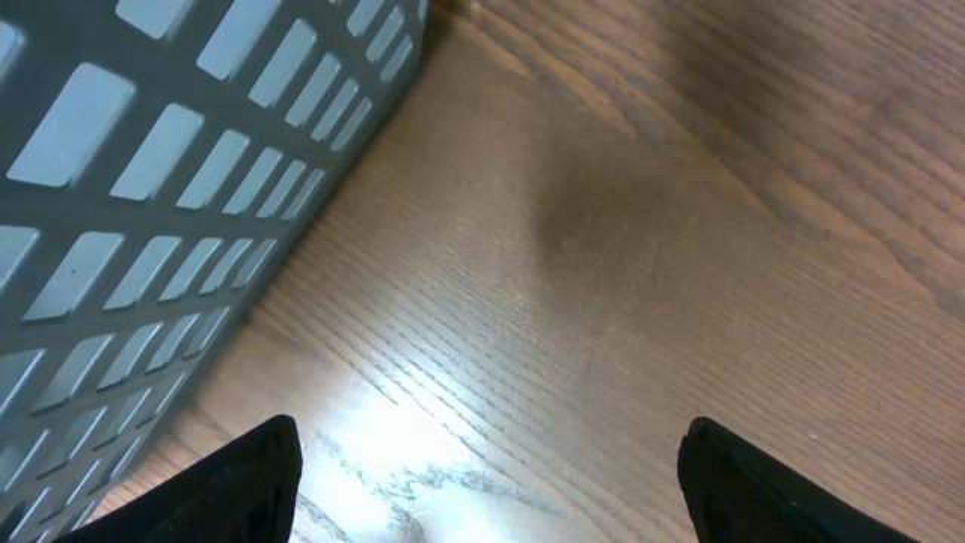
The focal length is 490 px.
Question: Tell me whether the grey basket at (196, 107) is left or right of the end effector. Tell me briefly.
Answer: From what I can see, left.

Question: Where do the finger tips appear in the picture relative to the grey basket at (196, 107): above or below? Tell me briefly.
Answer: The finger tips appear below the grey basket at (196, 107) in the picture.

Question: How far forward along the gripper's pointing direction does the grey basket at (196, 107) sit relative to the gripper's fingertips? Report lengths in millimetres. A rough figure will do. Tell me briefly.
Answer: About 54mm along the axis.

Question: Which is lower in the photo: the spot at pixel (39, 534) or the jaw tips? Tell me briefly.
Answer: The spot at pixel (39, 534) is lower in the photo.

